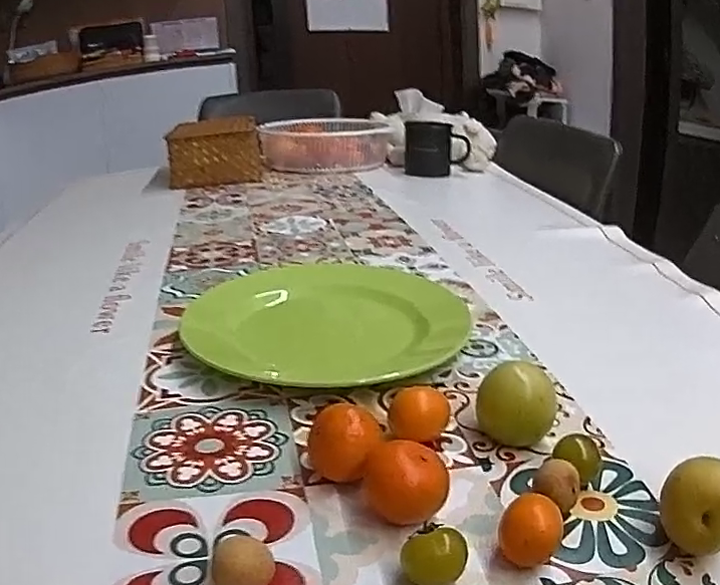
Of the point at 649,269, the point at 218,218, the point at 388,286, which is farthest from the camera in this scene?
the point at 218,218

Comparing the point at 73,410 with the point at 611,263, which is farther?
the point at 611,263

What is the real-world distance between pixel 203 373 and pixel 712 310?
19.80 inches

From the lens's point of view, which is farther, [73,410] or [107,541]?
[73,410]

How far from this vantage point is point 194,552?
0.853 feet

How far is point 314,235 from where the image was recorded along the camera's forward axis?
73.6cm

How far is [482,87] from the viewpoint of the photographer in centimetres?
241.6

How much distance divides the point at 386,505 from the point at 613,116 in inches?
80.48

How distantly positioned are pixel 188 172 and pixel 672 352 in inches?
31.67

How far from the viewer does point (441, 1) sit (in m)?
2.455

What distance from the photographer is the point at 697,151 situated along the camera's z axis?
2016mm

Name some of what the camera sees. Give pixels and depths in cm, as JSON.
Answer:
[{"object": "fruits", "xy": [405, 481], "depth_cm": 26.9}, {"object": "green plate", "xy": [324, 325], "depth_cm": 48.2}]

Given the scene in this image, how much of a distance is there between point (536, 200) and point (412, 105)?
1.249 ft

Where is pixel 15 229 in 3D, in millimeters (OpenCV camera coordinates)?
(-530, -123, 865)

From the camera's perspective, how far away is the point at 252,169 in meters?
1.040

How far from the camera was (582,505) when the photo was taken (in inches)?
11.68

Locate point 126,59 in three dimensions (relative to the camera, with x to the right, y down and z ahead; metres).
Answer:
(-0.778, -0.865, 1.983)

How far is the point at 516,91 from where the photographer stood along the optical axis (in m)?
2.188
